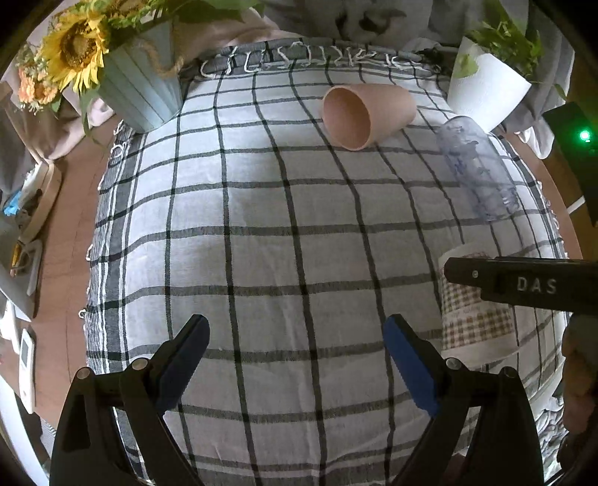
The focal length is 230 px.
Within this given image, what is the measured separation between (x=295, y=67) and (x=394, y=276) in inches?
14.90

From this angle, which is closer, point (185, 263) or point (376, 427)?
point (376, 427)

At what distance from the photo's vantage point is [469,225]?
0.202 meters

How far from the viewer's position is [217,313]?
17.5cm

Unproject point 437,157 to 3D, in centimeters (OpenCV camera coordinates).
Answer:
(18.0, -12.2, 23.4)

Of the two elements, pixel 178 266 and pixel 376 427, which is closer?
pixel 376 427

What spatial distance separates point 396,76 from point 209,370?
0.530 meters

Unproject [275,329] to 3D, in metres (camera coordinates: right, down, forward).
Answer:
(-0.016, 0.059, 0.171)

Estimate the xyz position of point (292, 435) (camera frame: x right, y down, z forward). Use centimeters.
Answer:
(-0.3, 14.5, 14.1)

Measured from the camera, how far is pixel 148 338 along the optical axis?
166 mm

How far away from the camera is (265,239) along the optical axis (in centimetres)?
19.7

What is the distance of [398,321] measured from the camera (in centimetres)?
9.6

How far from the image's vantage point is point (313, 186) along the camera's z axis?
216mm

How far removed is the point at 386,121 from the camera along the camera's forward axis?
19.5 cm

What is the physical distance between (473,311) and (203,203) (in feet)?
0.822

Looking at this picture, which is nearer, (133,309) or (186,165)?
(133,309)

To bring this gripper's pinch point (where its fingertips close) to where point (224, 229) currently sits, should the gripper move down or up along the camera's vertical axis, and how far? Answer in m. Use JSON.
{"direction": "up", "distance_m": 0.056}

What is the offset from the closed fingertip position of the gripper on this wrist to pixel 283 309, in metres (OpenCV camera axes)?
(-0.010, 0.009, 0.046)

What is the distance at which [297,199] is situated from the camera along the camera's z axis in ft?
0.690

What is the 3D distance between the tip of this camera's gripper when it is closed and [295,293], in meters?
0.051

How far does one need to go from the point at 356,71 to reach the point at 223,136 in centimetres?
27.4

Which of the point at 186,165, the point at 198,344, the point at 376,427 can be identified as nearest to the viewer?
the point at 198,344

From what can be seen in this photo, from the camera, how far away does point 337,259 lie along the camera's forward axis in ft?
0.627

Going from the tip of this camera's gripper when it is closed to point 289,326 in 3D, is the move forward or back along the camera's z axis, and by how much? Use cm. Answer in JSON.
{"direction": "forward", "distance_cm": 4.2}

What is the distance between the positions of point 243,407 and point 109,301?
17.1 centimetres

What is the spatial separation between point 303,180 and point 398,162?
0.115 meters

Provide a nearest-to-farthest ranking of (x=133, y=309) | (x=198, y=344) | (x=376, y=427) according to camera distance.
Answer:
(x=198, y=344)
(x=376, y=427)
(x=133, y=309)
